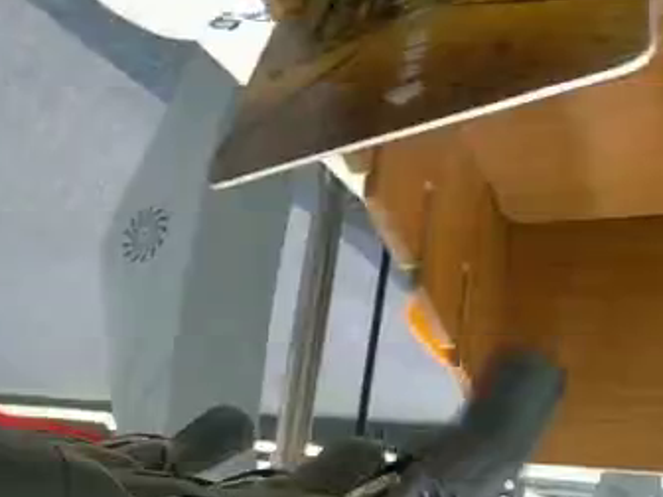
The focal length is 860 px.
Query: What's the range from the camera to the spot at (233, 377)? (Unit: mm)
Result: 1215 mm from the camera.
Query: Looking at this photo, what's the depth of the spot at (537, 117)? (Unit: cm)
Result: It's roughly 19.5 cm from the lens.
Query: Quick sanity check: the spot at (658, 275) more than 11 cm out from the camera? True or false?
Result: True
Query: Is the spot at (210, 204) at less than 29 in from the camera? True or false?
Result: False
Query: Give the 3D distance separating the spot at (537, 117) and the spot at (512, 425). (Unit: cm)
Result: 6.9 cm or so.
